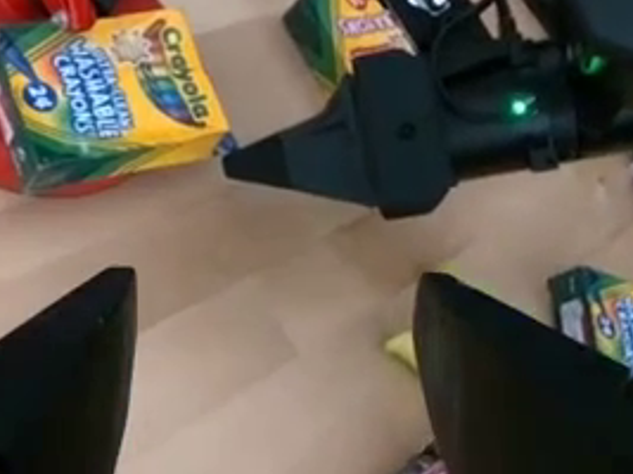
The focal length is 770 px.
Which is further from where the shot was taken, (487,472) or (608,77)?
(608,77)

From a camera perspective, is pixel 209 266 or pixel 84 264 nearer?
pixel 84 264

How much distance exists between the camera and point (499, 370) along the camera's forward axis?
0.09 meters

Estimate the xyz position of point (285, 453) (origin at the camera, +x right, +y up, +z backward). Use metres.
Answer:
(-0.017, -0.103, -0.379)

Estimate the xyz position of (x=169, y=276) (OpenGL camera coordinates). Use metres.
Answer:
(-0.074, -0.019, -0.380)

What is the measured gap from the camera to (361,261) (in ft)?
1.47

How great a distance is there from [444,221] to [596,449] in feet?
1.41

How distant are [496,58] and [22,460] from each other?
0.31 meters

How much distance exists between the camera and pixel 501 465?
8.7cm

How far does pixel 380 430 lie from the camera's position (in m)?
0.41

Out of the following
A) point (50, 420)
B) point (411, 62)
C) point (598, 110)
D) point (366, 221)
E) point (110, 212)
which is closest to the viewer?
point (50, 420)

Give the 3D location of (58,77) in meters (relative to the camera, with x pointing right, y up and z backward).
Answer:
(-0.117, 0.072, -0.330)

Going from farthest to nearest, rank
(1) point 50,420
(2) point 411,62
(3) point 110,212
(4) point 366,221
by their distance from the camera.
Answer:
(4) point 366,221 > (3) point 110,212 > (2) point 411,62 > (1) point 50,420

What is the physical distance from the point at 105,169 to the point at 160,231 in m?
0.06

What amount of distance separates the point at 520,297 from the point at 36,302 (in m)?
0.30

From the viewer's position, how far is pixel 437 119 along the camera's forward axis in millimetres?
284

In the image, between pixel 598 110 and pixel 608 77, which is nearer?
pixel 608 77

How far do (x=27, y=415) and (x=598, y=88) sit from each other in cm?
30.0

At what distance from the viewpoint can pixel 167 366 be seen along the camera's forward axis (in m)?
0.36

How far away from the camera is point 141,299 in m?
0.37

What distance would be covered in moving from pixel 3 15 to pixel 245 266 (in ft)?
0.58

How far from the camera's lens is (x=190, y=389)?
36.5 centimetres

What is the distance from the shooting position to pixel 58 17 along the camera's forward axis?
1.065 feet
